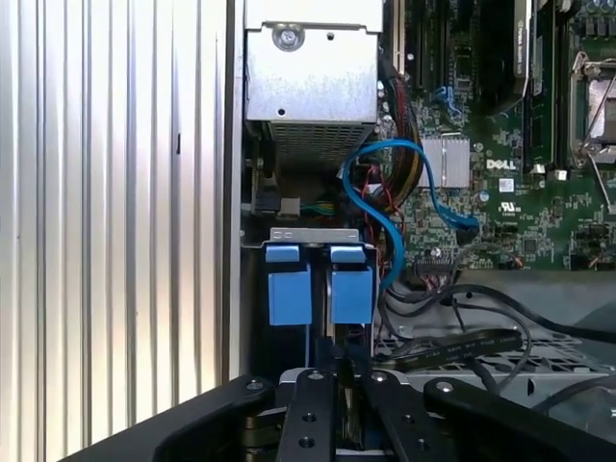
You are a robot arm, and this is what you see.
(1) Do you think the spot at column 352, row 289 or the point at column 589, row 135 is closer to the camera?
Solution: The spot at column 352, row 289.
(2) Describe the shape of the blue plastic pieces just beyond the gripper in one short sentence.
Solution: They are roughly rectangular, with flat faces.
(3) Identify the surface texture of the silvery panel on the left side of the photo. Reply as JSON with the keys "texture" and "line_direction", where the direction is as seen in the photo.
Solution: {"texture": "ridged", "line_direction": "vertical"}
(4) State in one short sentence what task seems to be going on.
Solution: The gripper seems to be reaching into an open computer to handle a part inside it.
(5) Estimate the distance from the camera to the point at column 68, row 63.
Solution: About 32.9 cm.
